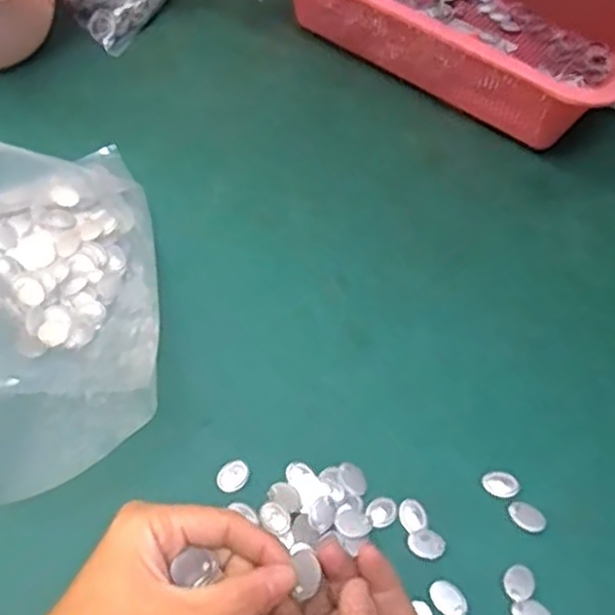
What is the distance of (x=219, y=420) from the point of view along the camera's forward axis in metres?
0.427

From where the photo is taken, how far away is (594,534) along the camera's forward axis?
412 millimetres

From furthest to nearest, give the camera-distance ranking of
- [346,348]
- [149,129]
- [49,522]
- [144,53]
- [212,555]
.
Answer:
1. [144,53]
2. [149,129]
3. [346,348]
4. [49,522]
5. [212,555]

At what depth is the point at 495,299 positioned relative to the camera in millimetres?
495

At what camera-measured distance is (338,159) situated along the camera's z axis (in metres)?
0.568

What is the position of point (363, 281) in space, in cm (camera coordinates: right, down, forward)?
(3.6, -1.7, 49.4)

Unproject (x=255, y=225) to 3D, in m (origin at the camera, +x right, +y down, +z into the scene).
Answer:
(-0.037, -0.058, 0.517)

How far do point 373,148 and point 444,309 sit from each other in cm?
16.3

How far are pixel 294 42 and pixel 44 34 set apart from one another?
21.2cm

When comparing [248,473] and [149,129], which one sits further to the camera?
[149,129]

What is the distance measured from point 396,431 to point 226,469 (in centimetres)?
10.1

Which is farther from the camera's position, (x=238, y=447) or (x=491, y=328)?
(x=491, y=328)

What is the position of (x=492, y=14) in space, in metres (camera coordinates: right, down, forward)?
(0.169, -0.269, 0.685)

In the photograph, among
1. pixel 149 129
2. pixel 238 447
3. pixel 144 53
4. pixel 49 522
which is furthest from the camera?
pixel 144 53

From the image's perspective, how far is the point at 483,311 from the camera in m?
0.487

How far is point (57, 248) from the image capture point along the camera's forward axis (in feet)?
1.514

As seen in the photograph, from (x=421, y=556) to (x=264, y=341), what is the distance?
0.501 feet

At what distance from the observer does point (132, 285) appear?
462mm

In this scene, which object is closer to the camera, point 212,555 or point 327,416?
point 212,555

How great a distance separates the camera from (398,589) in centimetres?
32.7

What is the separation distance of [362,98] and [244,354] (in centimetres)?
27.7

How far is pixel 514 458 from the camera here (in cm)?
43.4

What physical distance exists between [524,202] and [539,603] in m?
0.289
